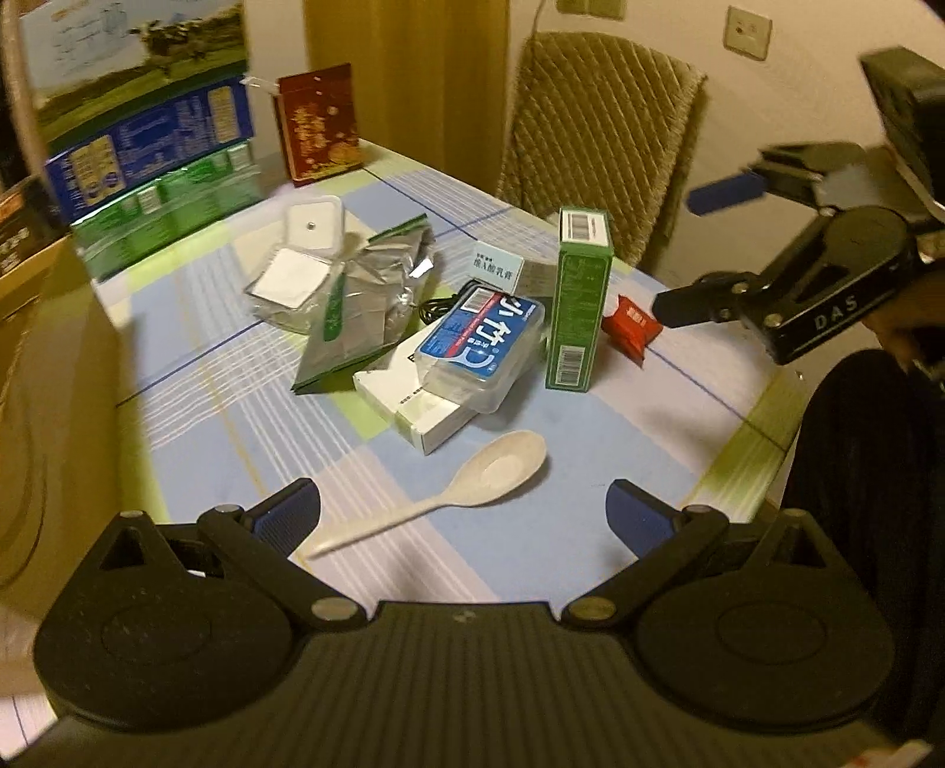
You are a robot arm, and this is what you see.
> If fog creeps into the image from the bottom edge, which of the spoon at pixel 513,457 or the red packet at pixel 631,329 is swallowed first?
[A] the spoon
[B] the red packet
[A]
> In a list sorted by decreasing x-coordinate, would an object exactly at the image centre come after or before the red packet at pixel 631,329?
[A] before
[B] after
[B]
